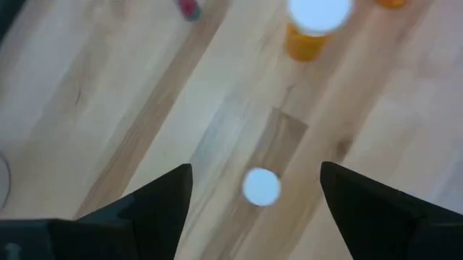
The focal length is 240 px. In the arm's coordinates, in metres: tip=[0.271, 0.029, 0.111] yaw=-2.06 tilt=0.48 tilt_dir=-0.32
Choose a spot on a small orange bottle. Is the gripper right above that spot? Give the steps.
Small orange bottle: pixel (261, 185)
Going straight down, the gripper lands at: (255, 168)
Offset right in the image ≈ 0.004 m
Offset up in the image ≈ -0.012 m
Image right, in the arm's axes = (cos(yaw), sin(yaw)) = (cos(-2.06), sin(-2.06)) = (-0.470, -0.883)
Image up, in the arm's axes = (-sin(yaw), cos(yaw)) = (0.883, -0.470)
Move = offset right × image right + offset up × image up = 0.004 × (-0.470, -0.883) + (-0.012) × (0.883, -0.470) = (-0.012, 0.002) m
Target = tip + move = (0.271, 0.029) + (-0.012, 0.002) = (0.259, 0.031) m
Distance to move = √((-0.012)² + 0.002²) = 0.012 m
Lined up (within 0.02 m)? 0.012 < 0.02, so yes
